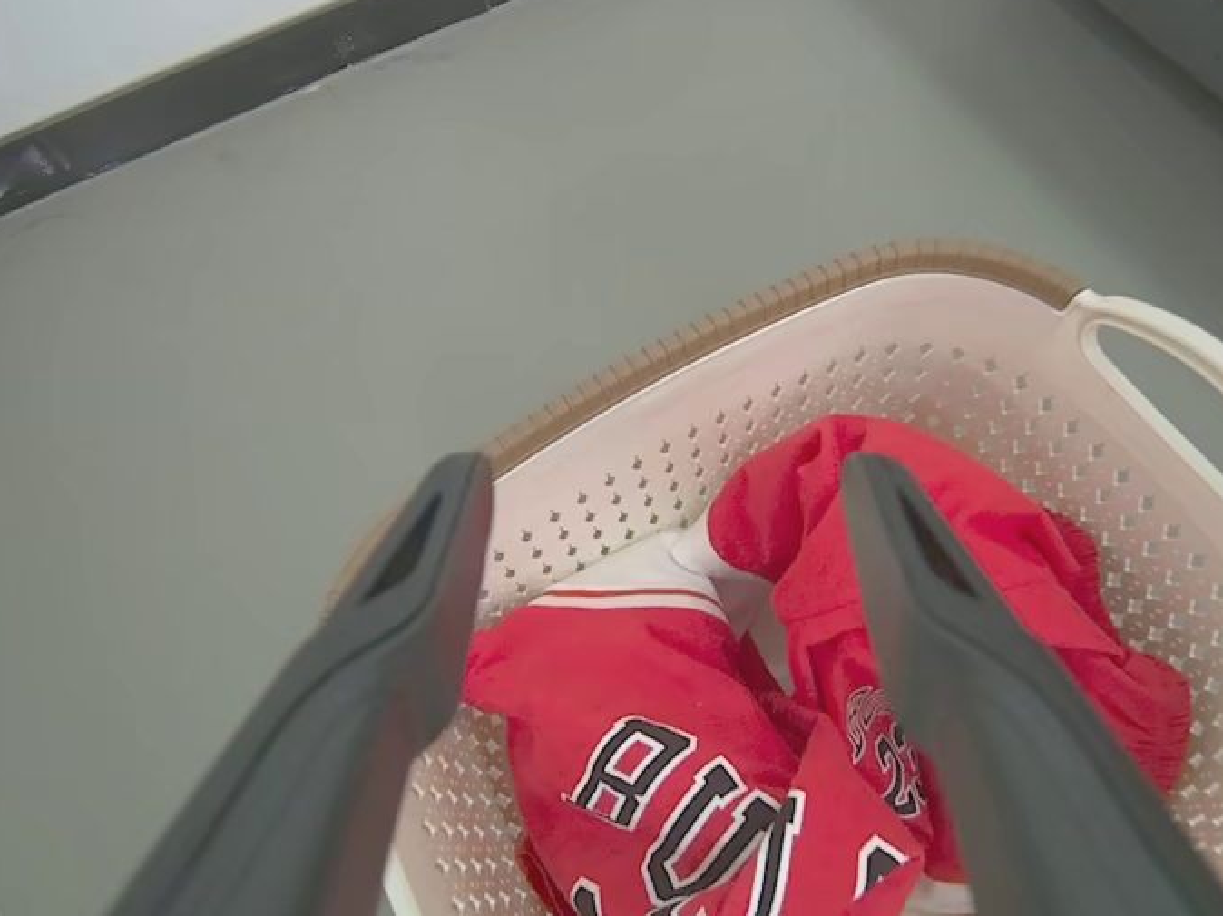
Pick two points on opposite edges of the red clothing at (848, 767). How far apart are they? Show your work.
True size ≈ 18.2 cm
Endpoints: (688, 528), (947, 913)
Size in pixels = √((947 − 688)² + (913 − 528)²) = 464 px
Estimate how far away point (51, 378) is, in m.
0.522
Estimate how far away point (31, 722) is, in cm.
42.4
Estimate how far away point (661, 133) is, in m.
0.586
